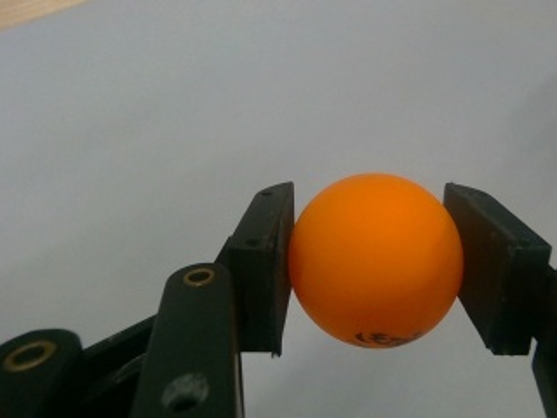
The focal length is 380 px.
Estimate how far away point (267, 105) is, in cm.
25.0
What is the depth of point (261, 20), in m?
0.28
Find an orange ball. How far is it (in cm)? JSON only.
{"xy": [375, 256], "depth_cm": 8.0}
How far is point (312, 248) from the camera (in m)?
0.09
